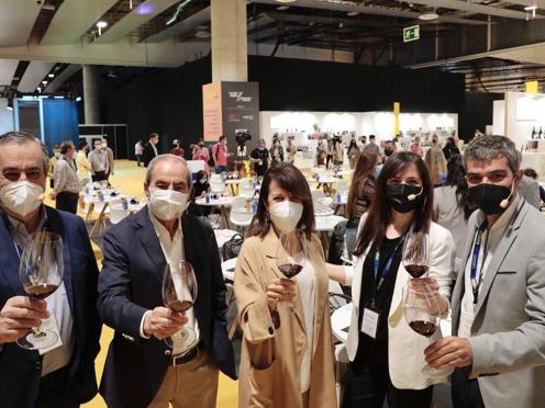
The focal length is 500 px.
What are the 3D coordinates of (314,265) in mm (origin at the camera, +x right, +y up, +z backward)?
(166, -244, -1973)

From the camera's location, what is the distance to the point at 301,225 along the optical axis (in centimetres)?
221

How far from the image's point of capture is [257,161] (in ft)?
40.5

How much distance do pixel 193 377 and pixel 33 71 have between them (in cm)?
3019

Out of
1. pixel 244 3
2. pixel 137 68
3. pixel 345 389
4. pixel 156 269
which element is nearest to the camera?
pixel 156 269

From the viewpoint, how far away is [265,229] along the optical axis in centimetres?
211

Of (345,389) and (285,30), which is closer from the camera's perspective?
(345,389)

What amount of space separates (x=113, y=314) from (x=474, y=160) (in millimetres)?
1346

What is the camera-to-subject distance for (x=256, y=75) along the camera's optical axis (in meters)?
19.9

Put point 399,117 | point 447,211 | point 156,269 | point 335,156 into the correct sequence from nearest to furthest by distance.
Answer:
point 156,269 < point 447,211 < point 335,156 < point 399,117

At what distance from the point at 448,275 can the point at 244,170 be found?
1243 centimetres

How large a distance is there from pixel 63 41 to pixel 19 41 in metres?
1.97

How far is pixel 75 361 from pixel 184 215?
65 centimetres

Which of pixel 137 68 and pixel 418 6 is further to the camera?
pixel 137 68

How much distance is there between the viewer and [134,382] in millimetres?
1788

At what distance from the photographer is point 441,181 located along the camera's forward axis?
18.1 ft

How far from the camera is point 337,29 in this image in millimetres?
22408

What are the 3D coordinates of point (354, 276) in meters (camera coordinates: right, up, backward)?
(0.35, -0.32, -2.18)

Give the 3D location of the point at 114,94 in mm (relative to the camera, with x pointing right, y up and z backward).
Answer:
(-10567, 7325, -33301)

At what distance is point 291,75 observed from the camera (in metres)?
20.7

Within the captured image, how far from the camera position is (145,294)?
1760 mm

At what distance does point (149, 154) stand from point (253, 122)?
3363mm

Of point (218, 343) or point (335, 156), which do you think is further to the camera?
point (335, 156)
